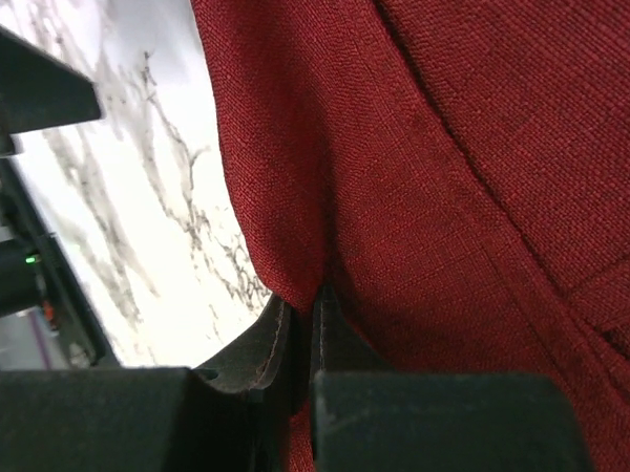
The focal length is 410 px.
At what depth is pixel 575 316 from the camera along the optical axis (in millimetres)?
95

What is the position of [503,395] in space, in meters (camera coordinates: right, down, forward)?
(0.015, 0.013, 0.032)

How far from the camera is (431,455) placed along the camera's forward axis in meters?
0.029

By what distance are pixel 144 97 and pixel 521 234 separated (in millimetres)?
180

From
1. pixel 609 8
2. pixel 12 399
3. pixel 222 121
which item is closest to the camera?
pixel 12 399

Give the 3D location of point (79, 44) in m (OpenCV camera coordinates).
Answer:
(-0.129, -0.105, 0.228)

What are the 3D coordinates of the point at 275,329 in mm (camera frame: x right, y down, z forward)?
(-10, 23, 101)

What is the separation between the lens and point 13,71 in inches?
5.03

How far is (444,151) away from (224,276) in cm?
12.8

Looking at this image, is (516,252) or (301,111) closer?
(516,252)

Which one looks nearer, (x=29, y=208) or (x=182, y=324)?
(x=182, y=324)

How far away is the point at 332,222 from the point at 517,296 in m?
0.058

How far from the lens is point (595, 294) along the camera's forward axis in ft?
0.301

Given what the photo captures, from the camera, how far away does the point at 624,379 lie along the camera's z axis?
0.090 m

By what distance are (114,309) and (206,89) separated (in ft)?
0.674

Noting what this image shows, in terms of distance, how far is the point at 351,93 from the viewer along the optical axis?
0.120m

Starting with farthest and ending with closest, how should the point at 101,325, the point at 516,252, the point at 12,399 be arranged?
the point at 101,325 > the point at 516,252 > the point at 12,399

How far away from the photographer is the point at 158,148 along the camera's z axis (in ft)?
0.674

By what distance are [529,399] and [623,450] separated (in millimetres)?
90

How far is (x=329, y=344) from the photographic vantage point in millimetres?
90

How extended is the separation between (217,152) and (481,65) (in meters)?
0.113

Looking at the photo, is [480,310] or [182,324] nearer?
[480,310]

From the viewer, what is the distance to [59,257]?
0.353 m
